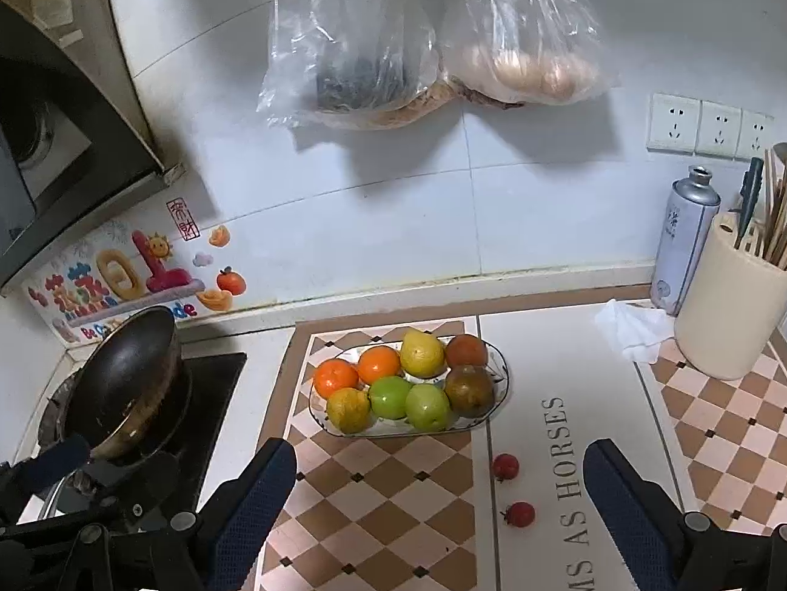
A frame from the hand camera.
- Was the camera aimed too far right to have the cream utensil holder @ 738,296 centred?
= no
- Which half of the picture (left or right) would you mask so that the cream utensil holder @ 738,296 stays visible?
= left
